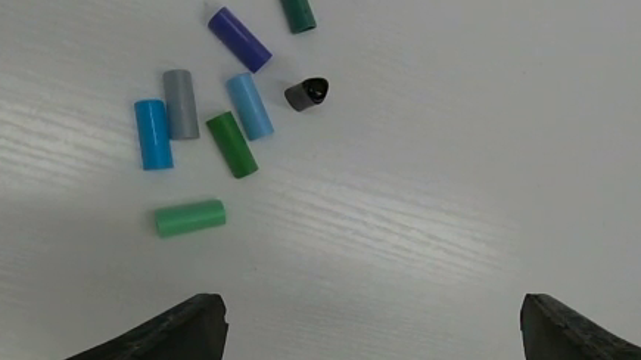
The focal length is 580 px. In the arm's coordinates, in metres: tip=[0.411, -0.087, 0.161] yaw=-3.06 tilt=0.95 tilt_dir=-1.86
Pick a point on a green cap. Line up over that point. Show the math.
Green cap: at (205, 214)
Going straight down, the gripper lands at: (249, 267)
Gap right in the image ≈ -0.022 m
Gap up in the image ≈ 0.026 m
Image right, in the arm's axes = (cos(yaw), sin(yaw)) = (cos(-3.06), sin(-3.06)) = (-0.997, -0.082)
Image up, in the arm's axes = (-sin(yaw), cos(yaw)) = (0.082, -0.997)
Move = gap right * image right + gap up * image up = -0.022 * (-0.997, -0.082) + 0.026 * (0.082, -0.997) = (0.024, -0.024) m
New position = tip + move = (0.411, -0.087) + (0.024, -0.024) = (0.435, -0.111) m
Distance to move = sqrt(0.024^2 + (-0.024)^2) = 0.034 m
Lined up to begin with (within 0.02 m)? 0.034 >= 0.02, so no
